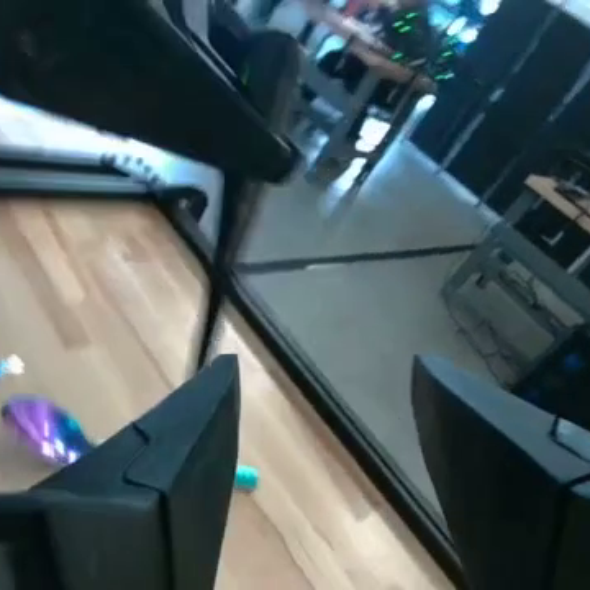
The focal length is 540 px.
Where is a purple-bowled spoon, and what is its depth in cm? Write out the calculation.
Pixel: (45, 426)
Edge pixels: (30, 445), (63, 411)
Apparent size = sqrt((63 - 30)^2 + (445 - 411)^2) = 47 px
Real size ≈ 3.0 cm
Distance = focal length * real size / apparent size = 540 * 3.0 / 47 = 34.5 cm
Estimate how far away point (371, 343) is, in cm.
239.7
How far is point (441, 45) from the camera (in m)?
3.838
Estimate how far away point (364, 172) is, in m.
3.874
